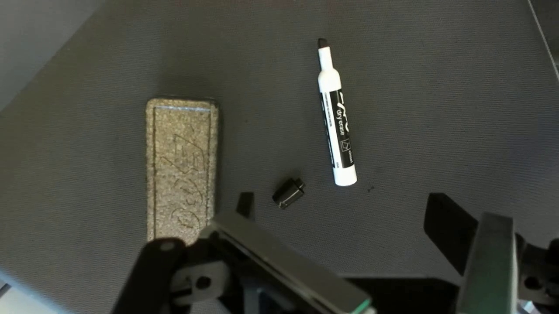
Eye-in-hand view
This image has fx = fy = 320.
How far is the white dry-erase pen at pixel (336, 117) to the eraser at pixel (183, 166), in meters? About 0.126 meters.
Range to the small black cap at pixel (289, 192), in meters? About 0.269 meters.
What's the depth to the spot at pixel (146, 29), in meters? About 0.237 meters.
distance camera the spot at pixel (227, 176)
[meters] About 0.274 meters.
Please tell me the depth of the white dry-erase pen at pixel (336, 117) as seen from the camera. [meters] About 0.261 meters.
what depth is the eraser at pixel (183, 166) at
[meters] About 0.241 meters.
